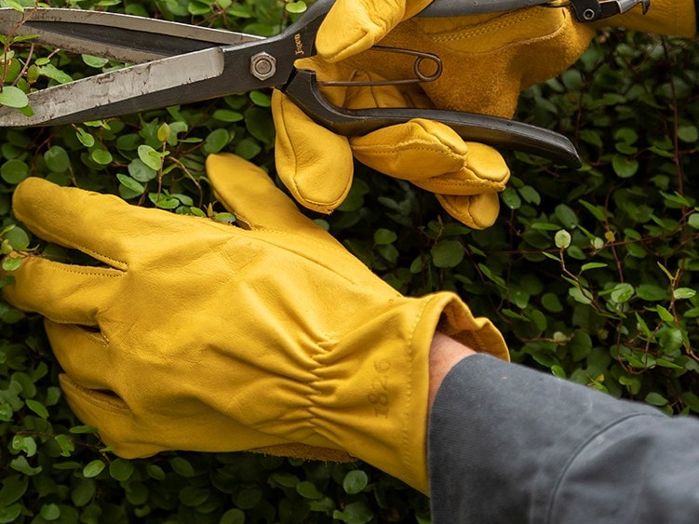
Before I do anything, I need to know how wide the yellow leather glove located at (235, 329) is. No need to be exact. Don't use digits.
five inches

